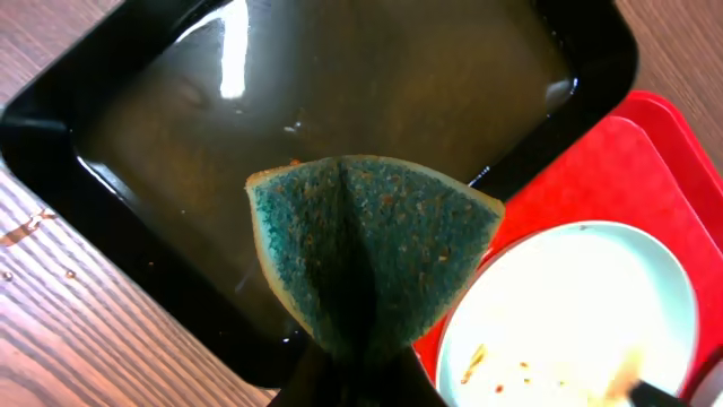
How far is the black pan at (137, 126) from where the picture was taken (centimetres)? 19.9
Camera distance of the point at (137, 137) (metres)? 0.200
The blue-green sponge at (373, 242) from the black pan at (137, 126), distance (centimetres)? 18.2
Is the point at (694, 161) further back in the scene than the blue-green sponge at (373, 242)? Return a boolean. true
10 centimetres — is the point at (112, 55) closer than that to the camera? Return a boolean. false
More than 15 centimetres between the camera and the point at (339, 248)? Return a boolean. false
